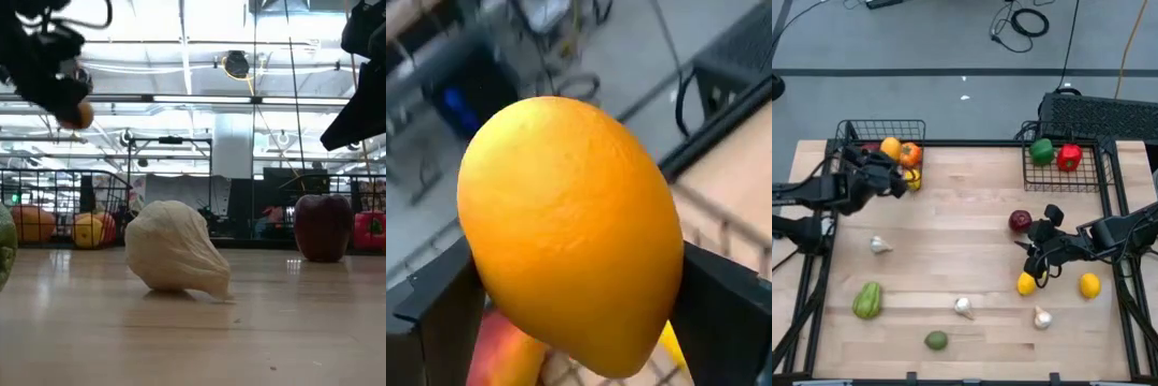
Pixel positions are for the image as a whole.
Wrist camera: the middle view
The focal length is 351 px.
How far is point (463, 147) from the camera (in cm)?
239.1
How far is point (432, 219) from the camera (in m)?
2.03
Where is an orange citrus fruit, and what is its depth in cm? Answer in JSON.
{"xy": [569, 231], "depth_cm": 7.4}
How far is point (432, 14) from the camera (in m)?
2.36
